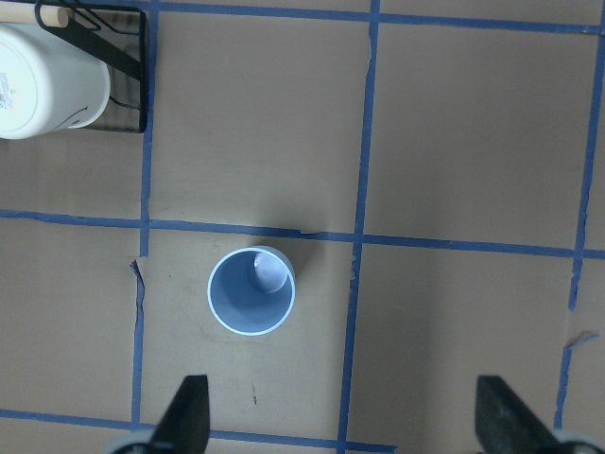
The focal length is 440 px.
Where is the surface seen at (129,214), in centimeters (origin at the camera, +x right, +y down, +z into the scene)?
(-19.9, -1.7, 49.8)

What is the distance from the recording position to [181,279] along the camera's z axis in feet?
1.645

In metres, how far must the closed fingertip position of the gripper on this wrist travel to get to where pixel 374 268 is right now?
0.338

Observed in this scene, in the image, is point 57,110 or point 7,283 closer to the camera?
point 57,110

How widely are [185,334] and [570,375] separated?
438 mm

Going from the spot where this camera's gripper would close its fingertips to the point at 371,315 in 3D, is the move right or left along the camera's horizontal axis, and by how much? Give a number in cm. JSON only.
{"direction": "right", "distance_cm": 6.2}

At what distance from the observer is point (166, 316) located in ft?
1.657

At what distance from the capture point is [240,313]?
0.433 meters

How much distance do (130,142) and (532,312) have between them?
0.488 metres

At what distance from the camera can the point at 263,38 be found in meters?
0.479

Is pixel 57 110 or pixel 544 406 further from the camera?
pixel 544 406

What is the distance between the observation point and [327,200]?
1.603ft

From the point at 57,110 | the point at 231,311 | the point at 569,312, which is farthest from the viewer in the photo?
the point at 569,312

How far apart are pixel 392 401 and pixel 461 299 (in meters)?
0.141

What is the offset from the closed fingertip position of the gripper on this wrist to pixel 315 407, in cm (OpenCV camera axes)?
(-0.1, 14.8, 34.5)

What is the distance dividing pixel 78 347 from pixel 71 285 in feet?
0.243

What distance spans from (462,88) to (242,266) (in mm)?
308

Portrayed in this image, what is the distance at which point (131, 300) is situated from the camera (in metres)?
0.505

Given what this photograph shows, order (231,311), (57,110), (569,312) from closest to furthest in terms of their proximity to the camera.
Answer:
1. (57,110)
2. (231,311)
3. (569,312)

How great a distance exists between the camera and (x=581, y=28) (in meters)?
0.465

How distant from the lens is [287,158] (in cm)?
48.7

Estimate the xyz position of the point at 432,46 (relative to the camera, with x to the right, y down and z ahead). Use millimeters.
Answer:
(137, -196, 473)

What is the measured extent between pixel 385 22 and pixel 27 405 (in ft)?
1.976

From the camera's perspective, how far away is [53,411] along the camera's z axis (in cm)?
51.8

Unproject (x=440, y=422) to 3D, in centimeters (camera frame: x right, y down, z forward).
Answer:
(15.5, 22.1, 50.0)

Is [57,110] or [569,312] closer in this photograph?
[57,110]

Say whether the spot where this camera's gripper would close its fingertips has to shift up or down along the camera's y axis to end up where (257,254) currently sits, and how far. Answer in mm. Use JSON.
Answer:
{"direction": "up", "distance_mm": 28}
